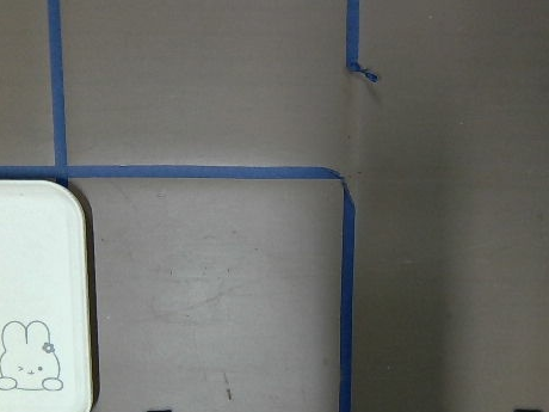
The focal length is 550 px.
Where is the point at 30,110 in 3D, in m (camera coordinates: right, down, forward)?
(-0.201, -0.079, 0.470)

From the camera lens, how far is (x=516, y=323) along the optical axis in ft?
1.521

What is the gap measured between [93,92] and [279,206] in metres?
0.178

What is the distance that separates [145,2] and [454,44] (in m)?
0.250

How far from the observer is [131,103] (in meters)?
0.464

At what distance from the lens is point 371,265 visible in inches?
18.34

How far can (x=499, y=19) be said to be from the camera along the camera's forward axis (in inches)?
17.24

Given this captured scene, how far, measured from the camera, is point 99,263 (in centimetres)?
48.1

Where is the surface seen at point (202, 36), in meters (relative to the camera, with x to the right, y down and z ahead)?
(-0.058, -0.137, 0.455)

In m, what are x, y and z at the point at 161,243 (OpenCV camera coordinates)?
(-0.096, 0.032, 0.476)

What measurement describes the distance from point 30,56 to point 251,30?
0.181m

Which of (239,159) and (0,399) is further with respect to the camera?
(0,399)

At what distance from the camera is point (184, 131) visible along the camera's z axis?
0.464 m

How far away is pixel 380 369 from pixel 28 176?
0.342 metres

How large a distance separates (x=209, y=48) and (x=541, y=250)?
0.323 meters

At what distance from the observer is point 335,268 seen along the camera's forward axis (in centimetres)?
46.8

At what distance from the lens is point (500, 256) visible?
0.458 m

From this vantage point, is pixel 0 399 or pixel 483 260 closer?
pixel 483 260

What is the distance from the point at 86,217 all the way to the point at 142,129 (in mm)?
89

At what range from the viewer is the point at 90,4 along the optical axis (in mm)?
458

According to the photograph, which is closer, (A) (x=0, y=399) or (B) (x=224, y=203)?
(B) (x=224, y=203)
